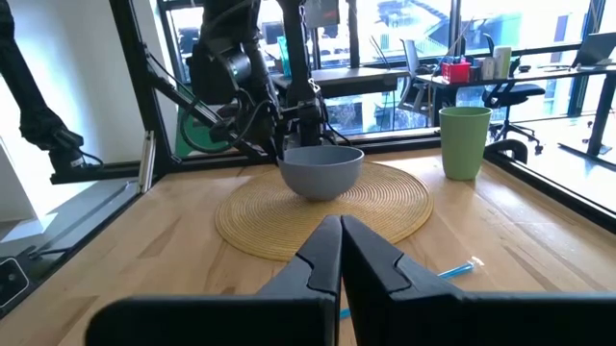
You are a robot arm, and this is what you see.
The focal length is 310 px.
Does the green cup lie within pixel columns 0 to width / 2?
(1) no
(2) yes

(1)

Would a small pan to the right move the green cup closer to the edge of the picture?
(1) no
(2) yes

(1)

